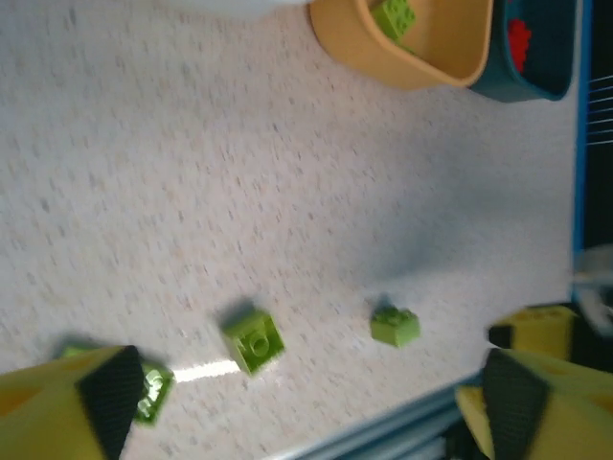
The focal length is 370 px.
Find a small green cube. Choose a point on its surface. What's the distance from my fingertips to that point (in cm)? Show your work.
Where the fingertips would meet: pixel (311, 366), depth ≈ 9.3 cm
Small green cube: pixel (395, 326), depth ≈ 32.3 cm
Ahead = object depth − fingertip depth = 32.3 − 9.3 = 23.0 cm
Right of the fingertips ≈ 7.6 cm
Down from the fingertips ≈ 5.0 cm
Straight-line distance = √(ahead² + right² + down²) = √(23.0² + 7.6² + 5.0²) = 24.7 cm
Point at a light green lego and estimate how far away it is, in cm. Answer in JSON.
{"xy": [395, 16], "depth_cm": 31.7}
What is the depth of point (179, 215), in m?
0.240
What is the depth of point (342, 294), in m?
0.324
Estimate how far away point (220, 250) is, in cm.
25.8
